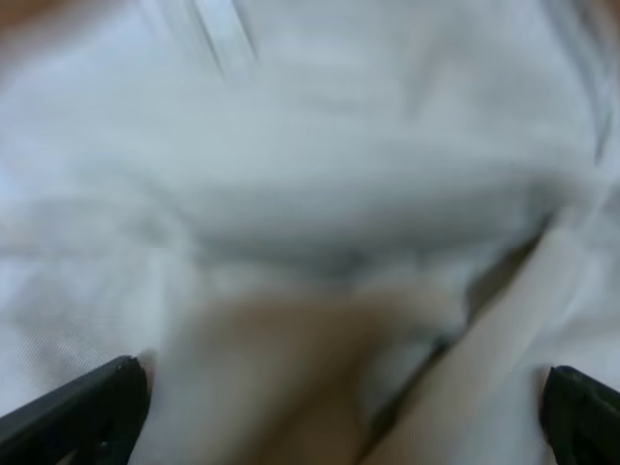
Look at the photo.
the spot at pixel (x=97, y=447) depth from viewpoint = 85 mm
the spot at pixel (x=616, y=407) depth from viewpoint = 68 mm
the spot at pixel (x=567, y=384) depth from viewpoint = 82 mm
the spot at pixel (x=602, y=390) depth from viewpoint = 75 mm
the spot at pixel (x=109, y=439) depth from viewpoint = 87 mm
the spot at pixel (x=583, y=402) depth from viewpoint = 76 mm
